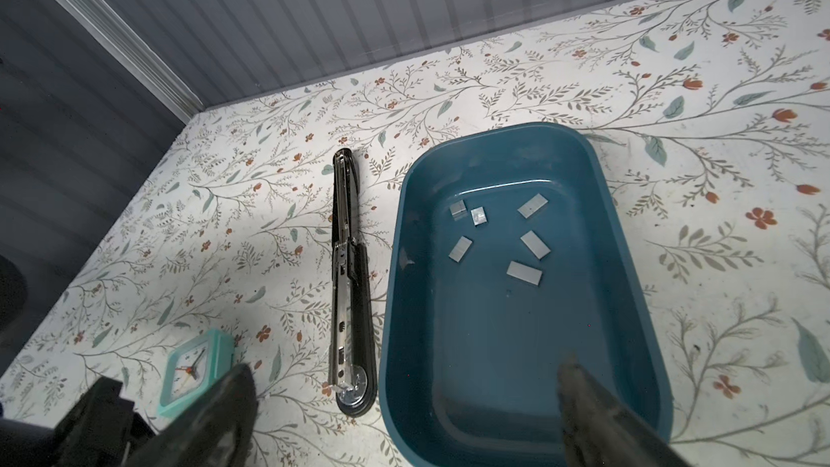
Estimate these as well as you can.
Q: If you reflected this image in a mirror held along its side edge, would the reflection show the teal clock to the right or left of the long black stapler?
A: right
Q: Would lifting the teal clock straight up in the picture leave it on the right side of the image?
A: no
